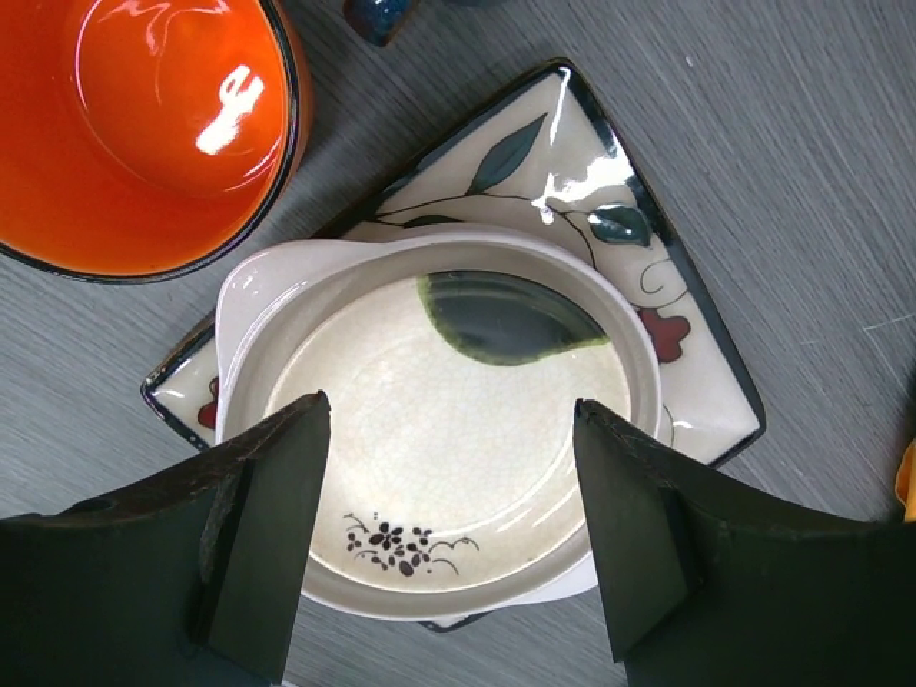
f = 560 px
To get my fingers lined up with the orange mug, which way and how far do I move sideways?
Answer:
10.1 cm left
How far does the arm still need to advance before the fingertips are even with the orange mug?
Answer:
about 10.0 cm
